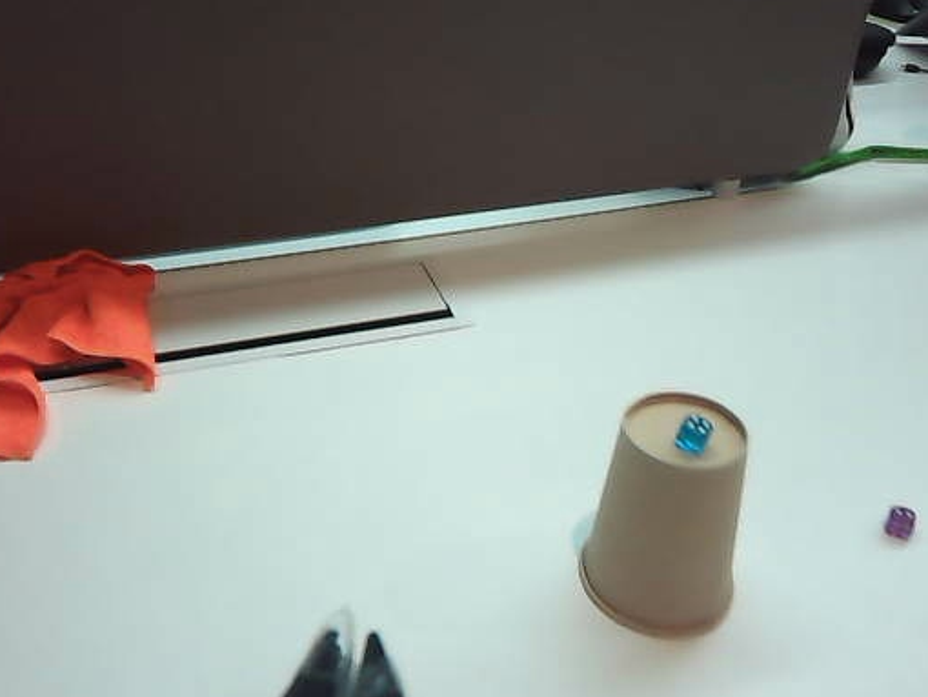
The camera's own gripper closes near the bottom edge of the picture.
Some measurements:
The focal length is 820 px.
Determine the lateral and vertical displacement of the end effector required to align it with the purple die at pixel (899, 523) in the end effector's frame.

245 mm right, 208 mm down.

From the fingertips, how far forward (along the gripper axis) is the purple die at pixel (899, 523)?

260 mm.

